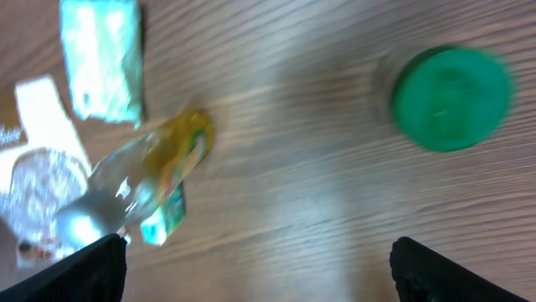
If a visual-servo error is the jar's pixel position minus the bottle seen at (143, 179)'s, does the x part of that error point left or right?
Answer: Right.
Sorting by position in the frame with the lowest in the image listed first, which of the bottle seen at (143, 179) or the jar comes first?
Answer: The bottle.
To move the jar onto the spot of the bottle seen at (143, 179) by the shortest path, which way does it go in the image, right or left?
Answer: Left.
